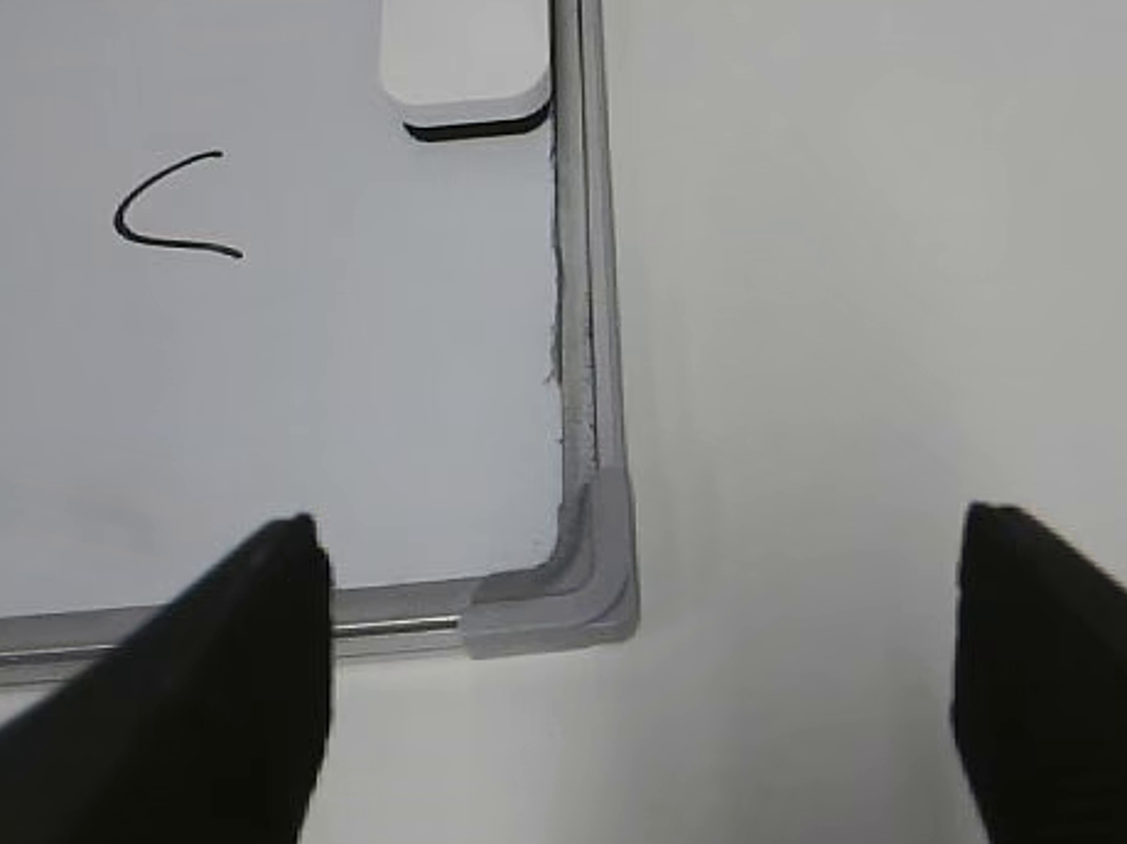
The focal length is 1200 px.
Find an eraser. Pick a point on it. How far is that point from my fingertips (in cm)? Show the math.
Where the fingertips would meet: pixel (637, 593), depth ≈ 12.1 cm
Eraser: pixel (467, 3), depth ≈ 43.8 cm
Ahead = object depth − fingertip depth = 43.8 − 12.1 = 31.7 cm
Right of the fingertips ≈ -6.4 cm
Down from the fingertips ≈ -14.8 cm
Distance = √(ahead² + right² + down²) = √(31.7² + (-6.4)² + (-14.8)²) = 35.6 cm
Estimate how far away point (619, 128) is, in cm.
45.3
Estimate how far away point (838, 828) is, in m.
0.304
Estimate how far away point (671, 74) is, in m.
0.468
